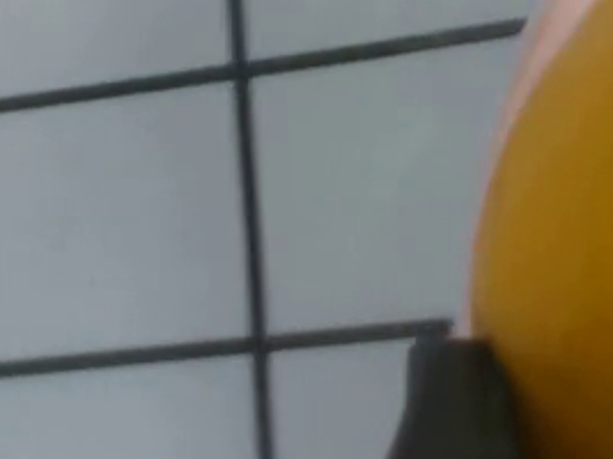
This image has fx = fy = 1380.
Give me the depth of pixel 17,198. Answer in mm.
I'd say 220 millimeters.
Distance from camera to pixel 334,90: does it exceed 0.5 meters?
No.
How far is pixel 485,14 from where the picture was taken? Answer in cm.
I'd estimate 19.8 centimeters.
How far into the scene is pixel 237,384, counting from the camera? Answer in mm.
208 millimeters or so.
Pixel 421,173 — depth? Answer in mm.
200 millimeters from the camera.
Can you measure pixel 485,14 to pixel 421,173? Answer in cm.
2.5 centimeters or so.
